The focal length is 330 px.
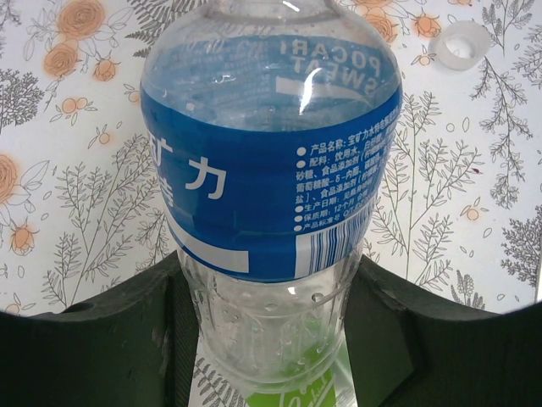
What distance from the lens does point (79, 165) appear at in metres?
0.241

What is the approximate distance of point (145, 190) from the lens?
234 mm

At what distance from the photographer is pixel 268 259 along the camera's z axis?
77mm

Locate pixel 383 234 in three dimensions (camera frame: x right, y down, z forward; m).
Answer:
(0.076, 0.020, 0.217)

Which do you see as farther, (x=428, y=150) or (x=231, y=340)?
(x=428, y=150)

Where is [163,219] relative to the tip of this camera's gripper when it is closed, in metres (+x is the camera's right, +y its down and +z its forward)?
(-0.073, -0.008, 0.079)

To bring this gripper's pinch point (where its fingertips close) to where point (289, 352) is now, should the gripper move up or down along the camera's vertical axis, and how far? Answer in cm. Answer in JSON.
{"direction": "down", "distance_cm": 3.1}

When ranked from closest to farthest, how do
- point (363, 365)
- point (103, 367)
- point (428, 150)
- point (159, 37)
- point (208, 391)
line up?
point (103, 367) → point (363, 365) → point (208, 391) → point (428, 150) → point (159, 37)

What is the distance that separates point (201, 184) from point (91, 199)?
0.201m

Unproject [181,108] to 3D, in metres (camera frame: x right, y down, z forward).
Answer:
(-0.017, -0.019, 0.065)

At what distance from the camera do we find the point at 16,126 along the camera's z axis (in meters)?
0.252

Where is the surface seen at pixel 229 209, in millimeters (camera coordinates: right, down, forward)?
(-8, 1, 69)

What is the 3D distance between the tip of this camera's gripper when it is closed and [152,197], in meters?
0.120

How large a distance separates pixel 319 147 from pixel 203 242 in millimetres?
36

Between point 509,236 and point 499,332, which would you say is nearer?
point 499,332

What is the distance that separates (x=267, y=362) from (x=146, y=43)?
0.834 ft

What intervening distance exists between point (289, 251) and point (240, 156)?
0.086 feet

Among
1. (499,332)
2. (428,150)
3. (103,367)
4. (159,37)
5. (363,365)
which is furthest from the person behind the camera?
(159,37)

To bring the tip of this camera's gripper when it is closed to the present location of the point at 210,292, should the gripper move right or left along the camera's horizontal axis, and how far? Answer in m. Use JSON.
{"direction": "left", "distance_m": 0.018}

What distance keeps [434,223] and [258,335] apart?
0.535 ft

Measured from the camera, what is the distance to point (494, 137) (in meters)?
0.228

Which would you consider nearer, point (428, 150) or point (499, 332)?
point (499, 332)

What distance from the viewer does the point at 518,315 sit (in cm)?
4.0

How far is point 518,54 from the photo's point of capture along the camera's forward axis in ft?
0.792

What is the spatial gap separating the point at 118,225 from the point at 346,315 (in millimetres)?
173

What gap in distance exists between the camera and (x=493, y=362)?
0.146 feet

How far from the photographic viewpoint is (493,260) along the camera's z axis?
210mm
